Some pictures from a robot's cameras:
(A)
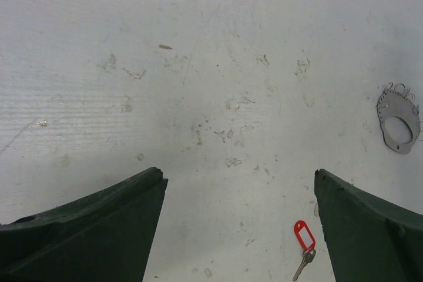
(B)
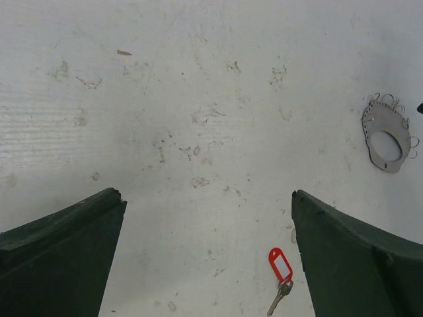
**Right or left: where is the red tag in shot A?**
Right

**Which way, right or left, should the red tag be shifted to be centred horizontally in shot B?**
Left

